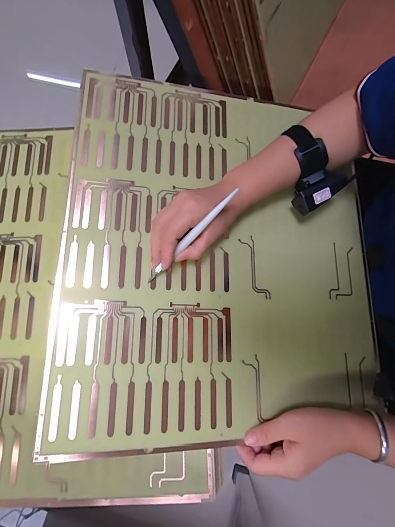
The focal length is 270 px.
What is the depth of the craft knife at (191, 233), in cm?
31.4
